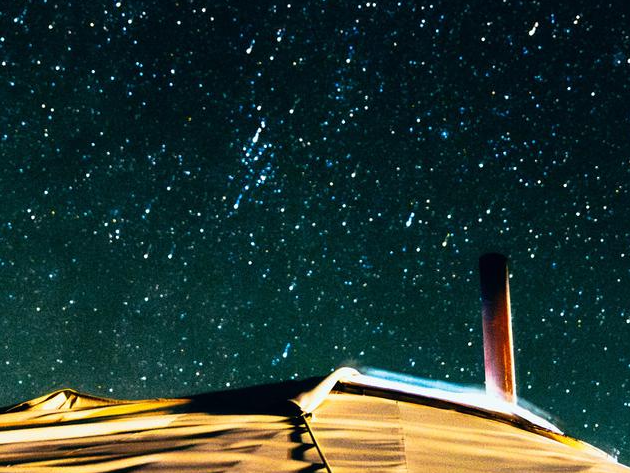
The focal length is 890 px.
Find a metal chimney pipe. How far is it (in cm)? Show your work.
Pixel: (497, 327)
Endpoints: (492, 252), (503, 399)
Apparent span = sqrt((503 - 492)**2 + (399 - 252)**2) = 147 px
Real span ~ 75.0 cm
Distance = focal length * real span / apparent span = 890 * 75.0 / 147 = 454.1 cm
